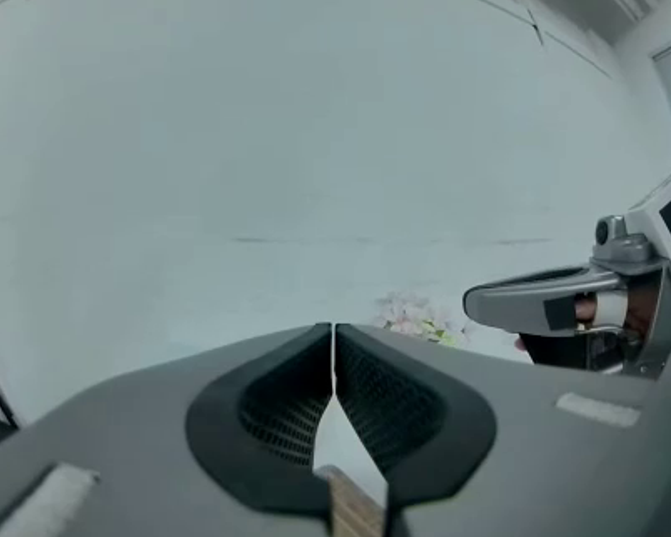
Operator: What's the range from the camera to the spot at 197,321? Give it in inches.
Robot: 21.0 in.
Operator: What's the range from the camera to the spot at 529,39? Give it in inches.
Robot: 26.3 in.
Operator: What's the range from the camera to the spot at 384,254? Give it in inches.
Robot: 23.9 in.
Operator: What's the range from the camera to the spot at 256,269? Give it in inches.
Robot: 21.6 in.
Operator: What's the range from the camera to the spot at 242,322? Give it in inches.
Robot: 21.8 in.
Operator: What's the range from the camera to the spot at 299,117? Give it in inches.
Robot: 21.0 in.
